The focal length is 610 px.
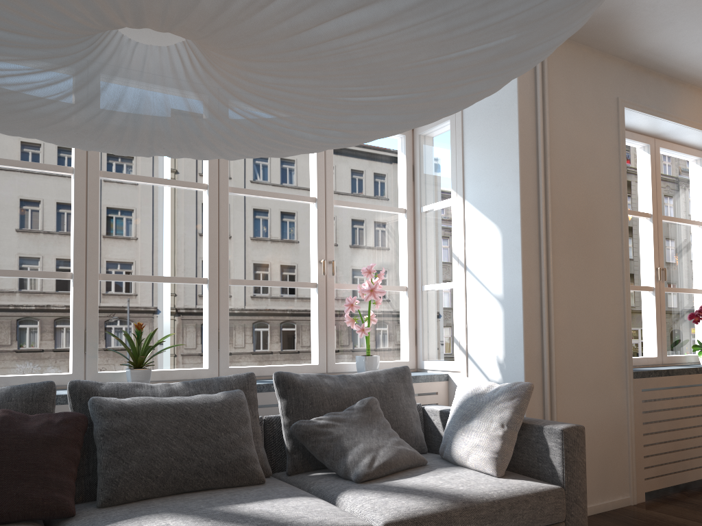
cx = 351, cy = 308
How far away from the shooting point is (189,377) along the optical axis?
10.8 ft

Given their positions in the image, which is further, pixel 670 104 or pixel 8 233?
pixel 8 233

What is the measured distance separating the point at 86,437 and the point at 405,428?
1.51m

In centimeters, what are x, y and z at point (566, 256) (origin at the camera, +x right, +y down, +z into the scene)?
(125, -30, 351)

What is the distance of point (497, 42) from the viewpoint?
2.94 feet

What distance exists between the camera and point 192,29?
2.58 feet

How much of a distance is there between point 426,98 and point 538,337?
253 centimetres

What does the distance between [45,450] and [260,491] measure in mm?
804

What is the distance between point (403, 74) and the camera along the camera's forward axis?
937 mm

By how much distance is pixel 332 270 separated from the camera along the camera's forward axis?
3.73m

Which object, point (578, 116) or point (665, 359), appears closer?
point (578, 116)

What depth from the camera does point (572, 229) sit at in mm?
3550

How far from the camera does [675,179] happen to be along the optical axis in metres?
48.0

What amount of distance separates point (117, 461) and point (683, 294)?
52.2 metres

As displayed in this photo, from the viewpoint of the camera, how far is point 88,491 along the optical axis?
2.32 m

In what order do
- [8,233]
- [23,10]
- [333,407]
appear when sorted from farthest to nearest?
[8,233]
[333,407]
[23,10]

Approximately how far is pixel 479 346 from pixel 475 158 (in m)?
1.13

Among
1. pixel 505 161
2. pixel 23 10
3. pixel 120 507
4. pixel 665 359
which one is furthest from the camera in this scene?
pixel 665 359

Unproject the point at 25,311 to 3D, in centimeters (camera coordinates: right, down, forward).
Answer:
(-2787, 23, 5193)

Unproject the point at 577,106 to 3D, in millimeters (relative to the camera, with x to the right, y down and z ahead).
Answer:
(1355, -1209, 3625)

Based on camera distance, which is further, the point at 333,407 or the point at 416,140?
the point at 416,140

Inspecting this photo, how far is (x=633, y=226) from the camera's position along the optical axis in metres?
47.0

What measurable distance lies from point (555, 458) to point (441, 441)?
0.77 metres
